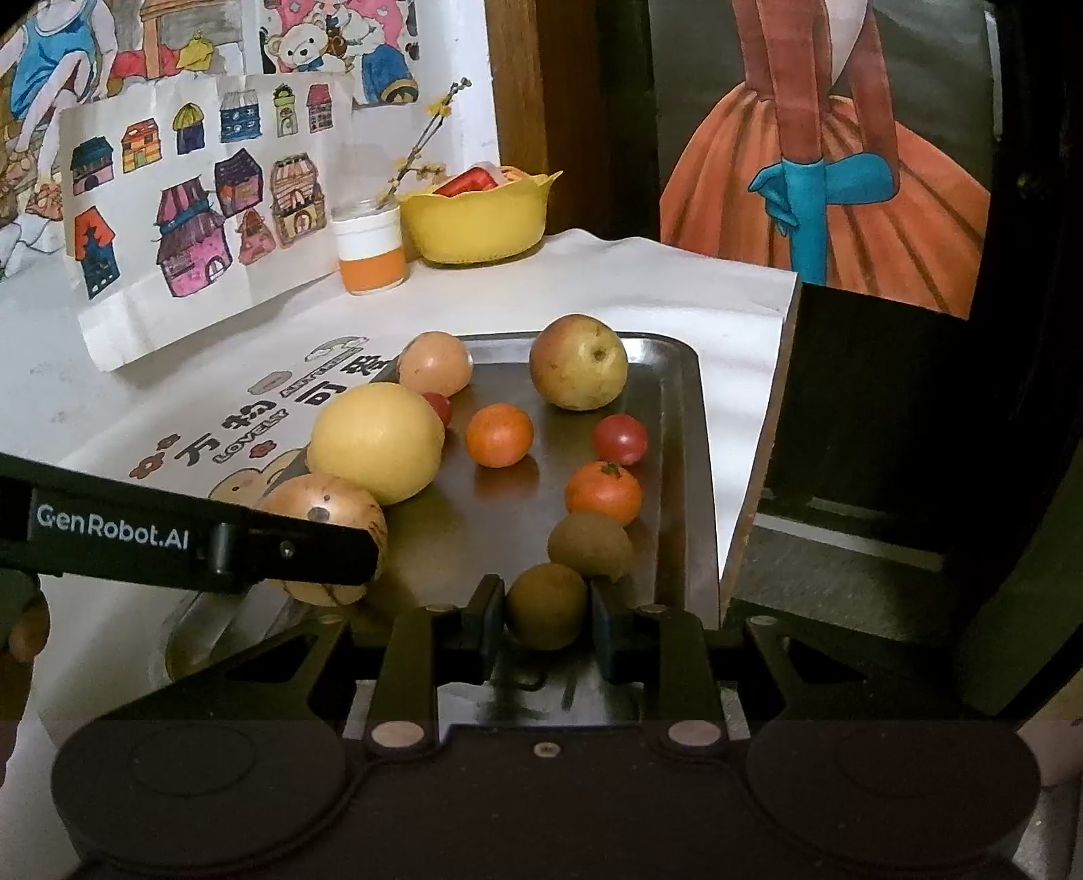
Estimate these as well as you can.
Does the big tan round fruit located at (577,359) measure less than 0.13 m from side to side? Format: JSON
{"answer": true}
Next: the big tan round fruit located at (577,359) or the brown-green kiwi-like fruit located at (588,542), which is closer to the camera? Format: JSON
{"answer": "brown-green kiwi-like fruit"}
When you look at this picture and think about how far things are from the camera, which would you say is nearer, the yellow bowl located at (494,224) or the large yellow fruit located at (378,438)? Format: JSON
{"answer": "large yellow fruit"}
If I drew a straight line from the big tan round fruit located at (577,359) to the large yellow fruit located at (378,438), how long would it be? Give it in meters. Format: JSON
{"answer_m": 0.107}
